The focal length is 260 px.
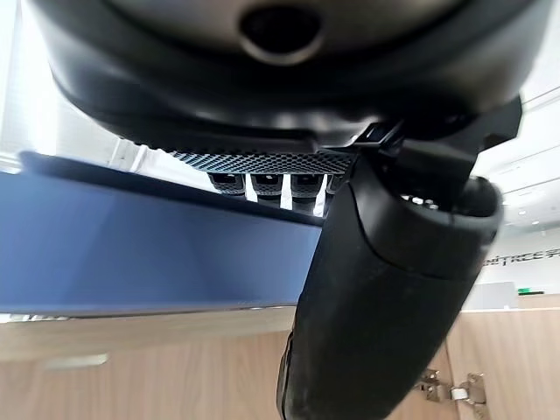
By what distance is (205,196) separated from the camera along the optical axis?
98 millimetres

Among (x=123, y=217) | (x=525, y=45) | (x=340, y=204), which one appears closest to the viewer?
(x=525, y=45)

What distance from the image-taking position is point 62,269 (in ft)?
0.272

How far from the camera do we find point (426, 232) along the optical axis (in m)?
0.054

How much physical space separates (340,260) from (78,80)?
6.5cm

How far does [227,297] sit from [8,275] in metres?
0.066

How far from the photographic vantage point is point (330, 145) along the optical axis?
0.065 meters

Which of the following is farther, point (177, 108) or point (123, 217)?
point (123, 217)

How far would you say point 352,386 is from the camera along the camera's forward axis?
0.248 feet

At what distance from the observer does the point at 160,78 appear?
4.8 centimetres

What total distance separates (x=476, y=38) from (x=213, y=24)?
4.3 cm

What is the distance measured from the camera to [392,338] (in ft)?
0.219

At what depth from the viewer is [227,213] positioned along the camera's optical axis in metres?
0.102

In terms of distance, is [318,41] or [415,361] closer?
[318,41]

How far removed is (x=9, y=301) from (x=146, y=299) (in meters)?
0.038

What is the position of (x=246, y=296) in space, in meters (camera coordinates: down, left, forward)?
(0.030, 0.019, 0.106)

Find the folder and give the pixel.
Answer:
[131,254]

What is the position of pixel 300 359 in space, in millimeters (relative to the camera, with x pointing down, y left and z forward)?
(42, -2, 81)
